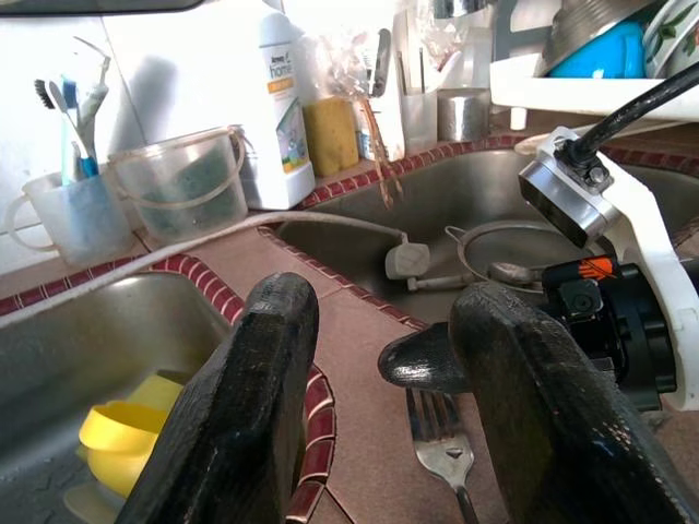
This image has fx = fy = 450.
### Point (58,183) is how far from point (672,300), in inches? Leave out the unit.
18.6

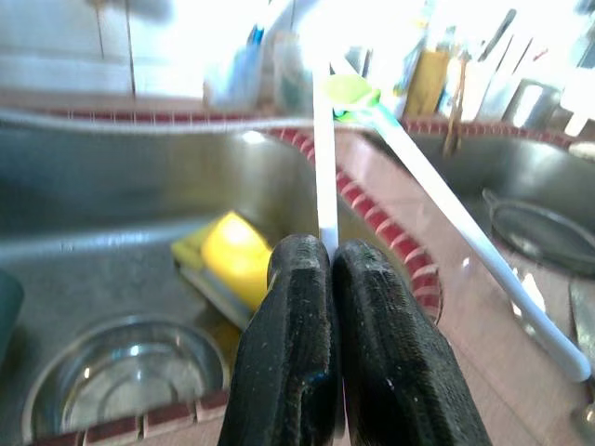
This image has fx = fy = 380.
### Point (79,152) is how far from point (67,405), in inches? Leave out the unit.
9.2

